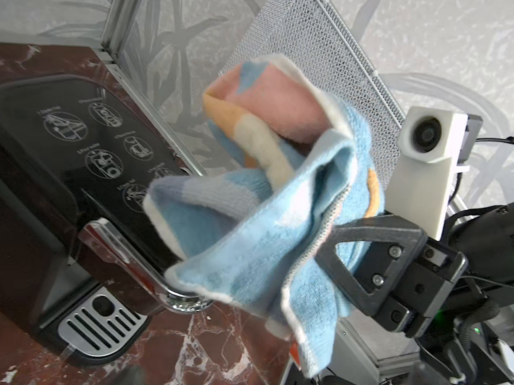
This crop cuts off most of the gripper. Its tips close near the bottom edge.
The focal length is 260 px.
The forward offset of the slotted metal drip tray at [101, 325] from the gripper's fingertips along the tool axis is 179 mm.
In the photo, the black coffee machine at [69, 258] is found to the left of the gripper.
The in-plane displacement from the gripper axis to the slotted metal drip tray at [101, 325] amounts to 216 mm left and 159 mm down.
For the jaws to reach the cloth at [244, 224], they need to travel 12 mm left, 45 mm up and 25 mm forward.
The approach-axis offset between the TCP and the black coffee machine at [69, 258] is 109 mm.
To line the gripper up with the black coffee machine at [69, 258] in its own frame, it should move 158 mm left and 22 mm down.
